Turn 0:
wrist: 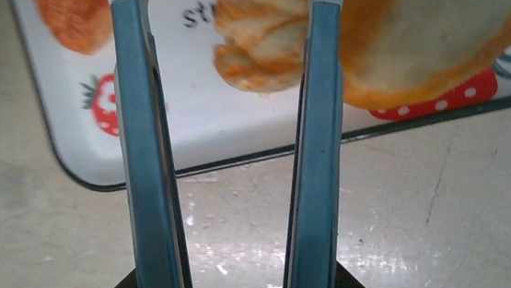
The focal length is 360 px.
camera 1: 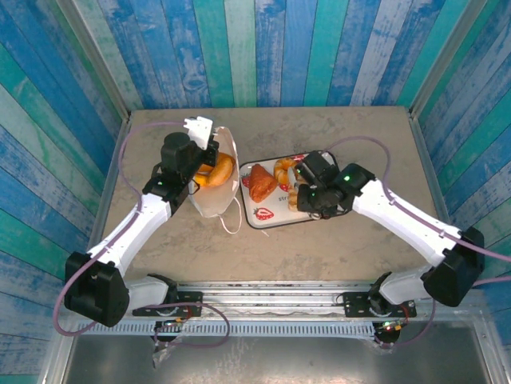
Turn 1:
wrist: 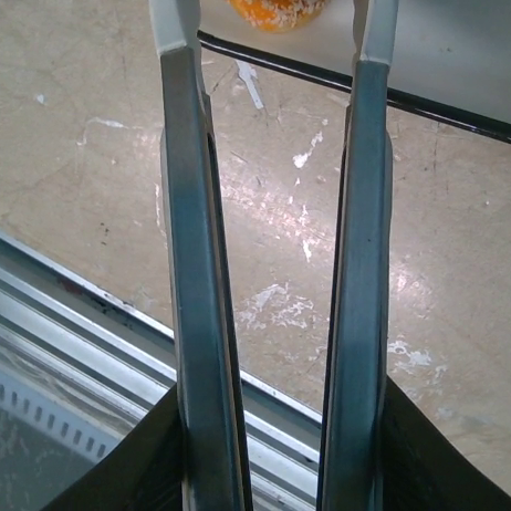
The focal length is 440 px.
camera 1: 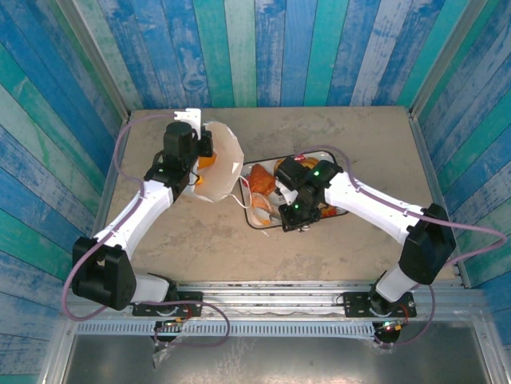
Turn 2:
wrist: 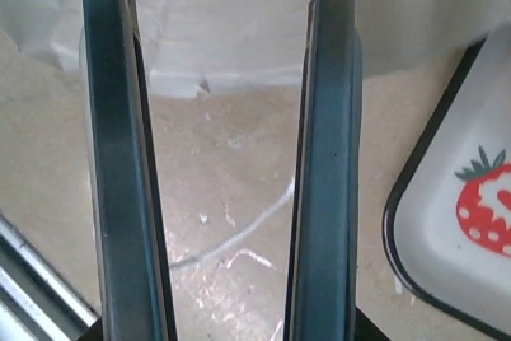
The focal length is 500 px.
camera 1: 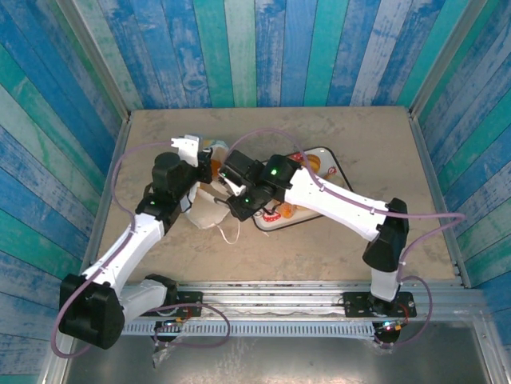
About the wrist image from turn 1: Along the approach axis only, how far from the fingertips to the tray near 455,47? about 10.8 centimeters
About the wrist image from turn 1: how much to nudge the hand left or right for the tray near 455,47 right: 6.4 centimeters
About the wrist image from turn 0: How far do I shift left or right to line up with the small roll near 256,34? right: 0.9 centimeters
